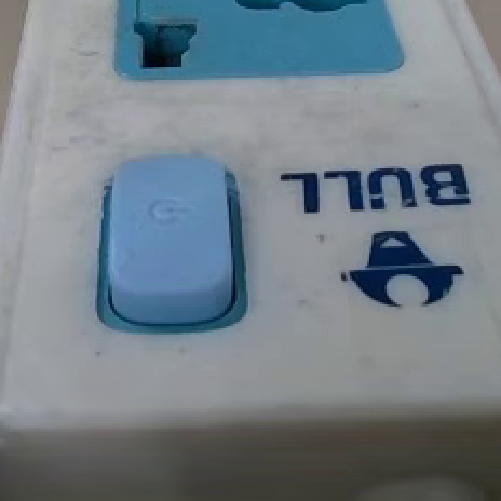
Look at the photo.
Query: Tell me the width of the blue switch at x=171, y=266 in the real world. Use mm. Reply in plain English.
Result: About 11mm, judging by the image.
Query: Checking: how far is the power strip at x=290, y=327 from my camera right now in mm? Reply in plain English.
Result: Maybe 69mm.
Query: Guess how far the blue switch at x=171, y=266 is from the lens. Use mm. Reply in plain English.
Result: Depth: 69mm.
